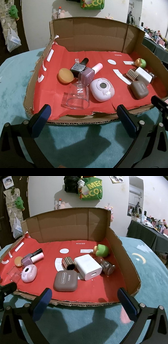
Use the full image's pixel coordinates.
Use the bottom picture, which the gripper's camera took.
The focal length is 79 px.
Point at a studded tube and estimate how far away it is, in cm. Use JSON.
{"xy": [68, 263], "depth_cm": 18.2}
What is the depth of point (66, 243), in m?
0.31
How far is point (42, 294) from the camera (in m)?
0.09
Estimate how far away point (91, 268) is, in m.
0.17
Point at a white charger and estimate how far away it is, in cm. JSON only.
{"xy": [88, 266], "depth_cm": 17.4}
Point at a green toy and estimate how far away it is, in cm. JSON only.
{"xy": [101, 250], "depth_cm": 21.7}
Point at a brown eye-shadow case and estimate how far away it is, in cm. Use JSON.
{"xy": [65, 280], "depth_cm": 15.2}
